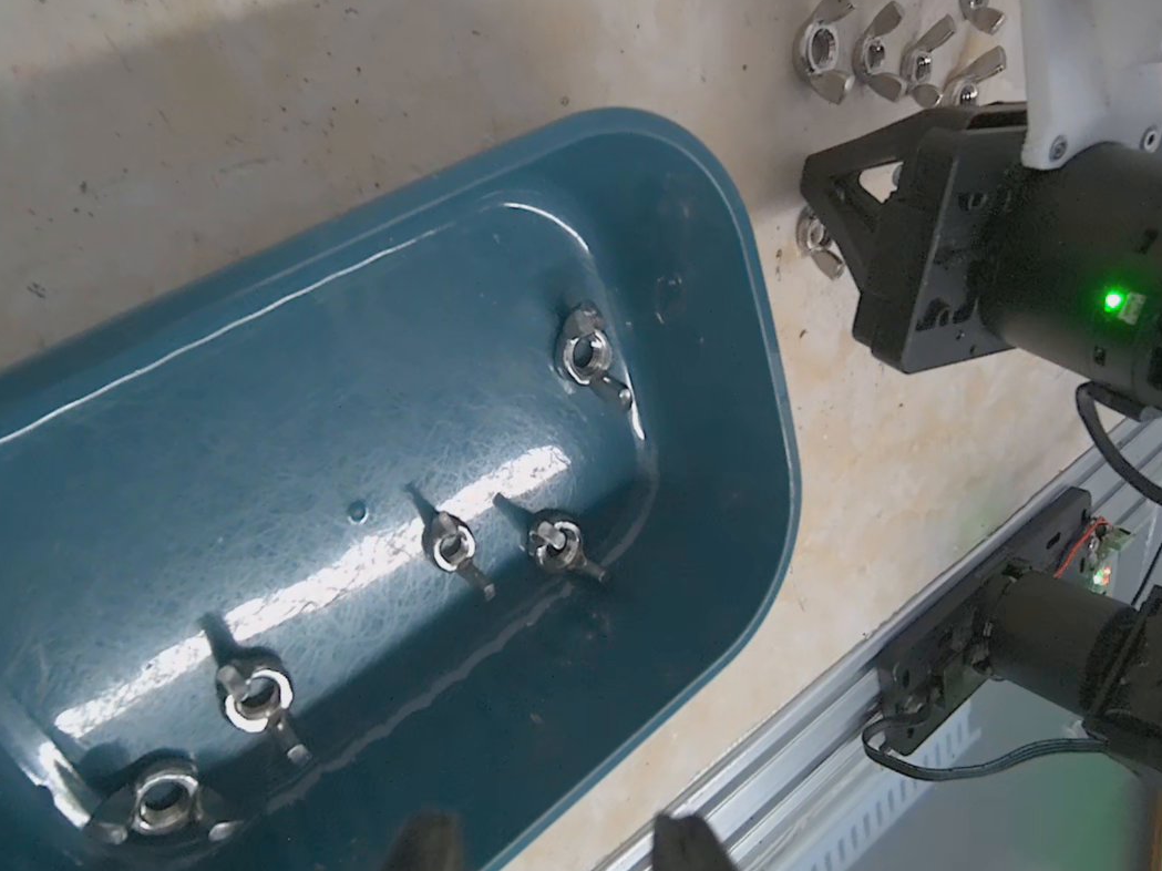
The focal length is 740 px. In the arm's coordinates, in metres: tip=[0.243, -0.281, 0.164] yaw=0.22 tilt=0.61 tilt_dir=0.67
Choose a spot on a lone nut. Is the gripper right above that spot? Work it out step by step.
Lone nut: at (587, 356)
Where the gripper would land: (265, 495)
Error right in the picture ≈ 0.109 m
Error up in the picture ≈ 0.030 m
Picture right, in the arm's axes = (cos(yaw), sin(yaw)) = (cos(0.22), sin(0.22)) = (0.976, 0.218)
Picture up, in the arm's axes = (-sin(yaw), cos(yaw)) = (-0.218, 0.976)
Move = error right × picture right + error up × picture up = 0.109 × (0.976, 0.218) + 0.030 × (-0.218, 0.976) = (0.100, 0.053) m
New position = tip + move = (0.243, -0.281) + (0.100, 0.053) = (0.343, -0.228) m
Distance to move = √(0.100² + 0.053²) = 0.113 m
Lined up (within 0.02 m)? 0.113 ≥ 0.02, so no
